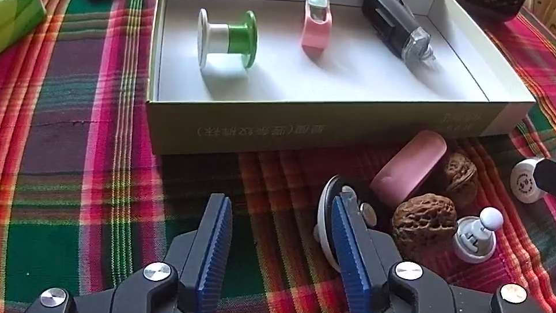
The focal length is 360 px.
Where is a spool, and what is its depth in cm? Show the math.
Pixel: (224, 38)
Endpoints: (197, 39), (257, 39)
Apparent size = 257 − 197 = 60 px
Physical size ≈ 3.3 cm
Distance from the camera = focal length × physical size / apparent size = 360 × 3.3 / 60 = 19.8 cm
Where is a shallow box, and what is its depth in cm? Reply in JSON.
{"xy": [328, 119], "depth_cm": 16.3}
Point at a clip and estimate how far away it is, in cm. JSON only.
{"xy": [317, 26], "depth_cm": 22.5}
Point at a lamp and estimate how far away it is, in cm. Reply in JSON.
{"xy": [400, 29], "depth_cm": 24.3}
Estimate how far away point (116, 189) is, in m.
0.146
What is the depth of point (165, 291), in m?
0.069
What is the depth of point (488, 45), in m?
0.241
